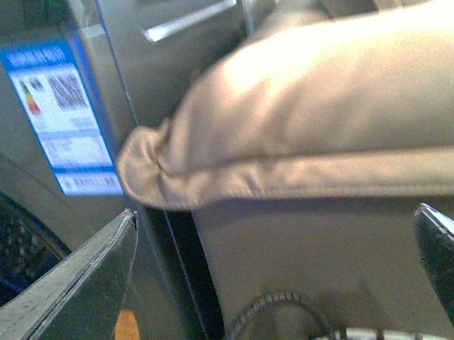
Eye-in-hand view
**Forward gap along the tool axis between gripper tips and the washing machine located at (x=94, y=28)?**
17.5 centimeters

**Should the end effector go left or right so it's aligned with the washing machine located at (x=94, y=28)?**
left

